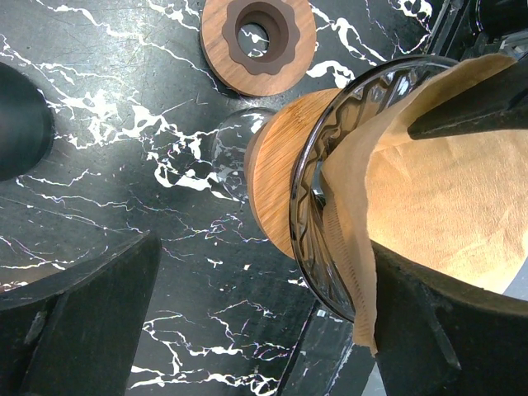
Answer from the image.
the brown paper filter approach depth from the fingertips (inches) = 0.7
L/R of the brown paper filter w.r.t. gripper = right
